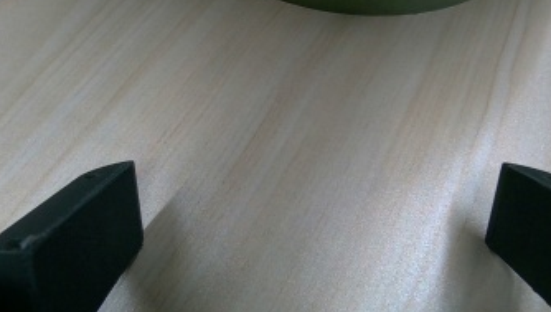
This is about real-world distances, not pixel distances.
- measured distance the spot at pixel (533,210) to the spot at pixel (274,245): 2.4 in
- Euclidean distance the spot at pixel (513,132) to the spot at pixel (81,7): 6.3 in
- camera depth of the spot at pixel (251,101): 4.6 in
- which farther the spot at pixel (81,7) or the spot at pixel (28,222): the spot at pixel (81,7)
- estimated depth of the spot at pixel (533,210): 2.8 in
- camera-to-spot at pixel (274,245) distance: 3.8 in
